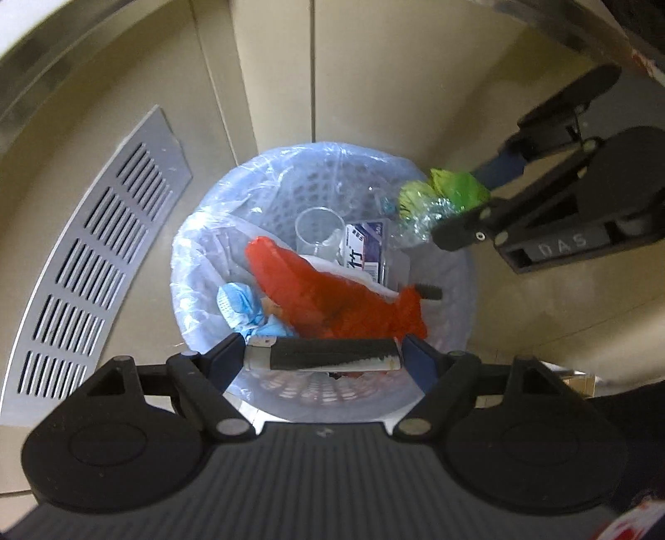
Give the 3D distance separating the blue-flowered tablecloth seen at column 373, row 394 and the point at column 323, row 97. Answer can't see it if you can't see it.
can't see it
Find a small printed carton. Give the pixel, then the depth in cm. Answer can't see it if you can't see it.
column 366, row 249, 31.1cm
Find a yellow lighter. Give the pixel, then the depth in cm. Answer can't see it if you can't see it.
can't see it
